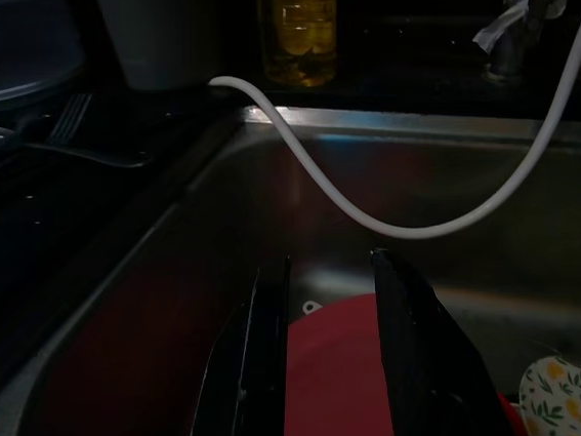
Question: how far apart point (213, 186) and point (398, 141)
I need it in millimeters. Tell me briefly.
Answer: They're about 173 mm apart.

Question: Judging by depth only, is point (213, 186) nearer to the viewer than point (25, 98)?
Answer: Yes

Question: Give the depth of point (50, 343) relative to the camera. I need it in millimeters. Tell me briefly.
Answer: About 209 mm.

Question: If you stretched a string from point (25, 98) straight to point (281, 126), how long would it be? I need it in millimeters. Tell me briefly.
Answer: They're about 260 mm apart.

Question: i need the depth for point (212, 165)
I need it in millimeters. Tell me briefly.
Answer: Somewhere near 359 mm.

